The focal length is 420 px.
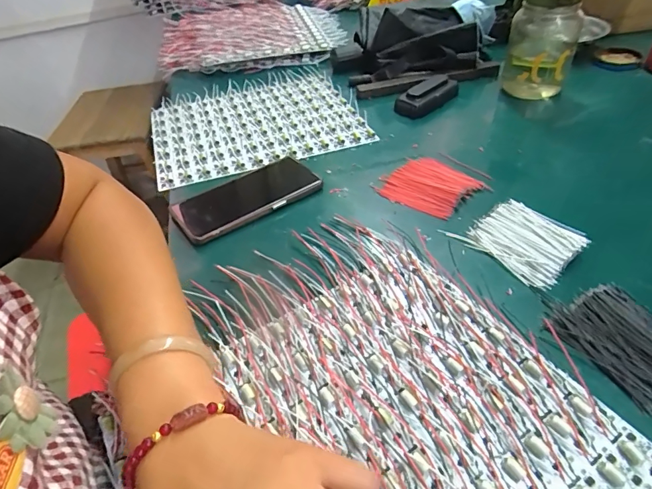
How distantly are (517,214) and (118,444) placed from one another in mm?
391

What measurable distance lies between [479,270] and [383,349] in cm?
12.9

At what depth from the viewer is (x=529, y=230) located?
0.40m

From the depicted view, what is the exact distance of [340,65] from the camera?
2.438 feet

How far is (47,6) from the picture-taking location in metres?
1.18

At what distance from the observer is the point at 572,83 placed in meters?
0.59

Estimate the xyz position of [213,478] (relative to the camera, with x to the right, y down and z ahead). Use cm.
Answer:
(-5.1, 10.6, 18.9)

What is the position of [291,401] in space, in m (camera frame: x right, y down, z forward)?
(-0.024, 0.113, 0.299)

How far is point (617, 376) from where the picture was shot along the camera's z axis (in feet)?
0.97

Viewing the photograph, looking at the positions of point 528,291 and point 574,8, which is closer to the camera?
point 528,291

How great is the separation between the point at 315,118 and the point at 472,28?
0.956ft

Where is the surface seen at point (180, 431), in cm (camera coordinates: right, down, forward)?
(-7.4, 9.5, 21.4)

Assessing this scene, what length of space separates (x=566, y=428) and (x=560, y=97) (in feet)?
1.62

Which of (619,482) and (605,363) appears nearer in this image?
(619,482)

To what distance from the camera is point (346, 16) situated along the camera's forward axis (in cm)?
94.8

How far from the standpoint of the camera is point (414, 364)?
1.016ft

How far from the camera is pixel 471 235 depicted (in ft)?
1.35

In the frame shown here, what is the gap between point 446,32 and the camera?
659mm

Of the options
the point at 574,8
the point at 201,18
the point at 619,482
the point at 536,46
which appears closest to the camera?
the point at 619,482

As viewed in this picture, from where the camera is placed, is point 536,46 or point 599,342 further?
point 536,46

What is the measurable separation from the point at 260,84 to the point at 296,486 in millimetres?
658

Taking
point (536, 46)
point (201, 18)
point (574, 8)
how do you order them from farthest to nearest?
1. point (201, 18)
2. point (536, 46)
3. point (574, 8)

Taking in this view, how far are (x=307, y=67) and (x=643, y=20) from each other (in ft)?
1.77
